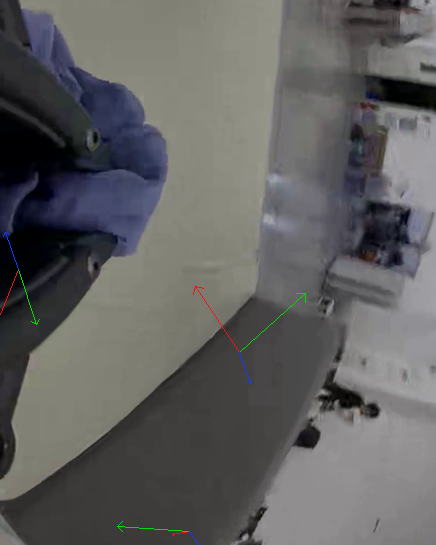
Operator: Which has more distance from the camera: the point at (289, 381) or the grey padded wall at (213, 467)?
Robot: the point at (289, 381)
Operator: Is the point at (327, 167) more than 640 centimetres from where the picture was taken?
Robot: no
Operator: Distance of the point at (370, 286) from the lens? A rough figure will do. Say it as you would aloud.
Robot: six hundred six centimetres
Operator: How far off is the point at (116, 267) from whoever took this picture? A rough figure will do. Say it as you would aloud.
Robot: seventy-five centimetres
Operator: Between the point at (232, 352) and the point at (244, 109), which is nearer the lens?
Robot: the point at (244, 109)
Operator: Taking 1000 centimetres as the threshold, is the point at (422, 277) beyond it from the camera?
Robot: no
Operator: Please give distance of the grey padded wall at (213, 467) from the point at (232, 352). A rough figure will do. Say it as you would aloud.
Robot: fifty centimetres
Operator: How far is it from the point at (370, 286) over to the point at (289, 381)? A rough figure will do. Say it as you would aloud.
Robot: five hundred seventy-four centimetres
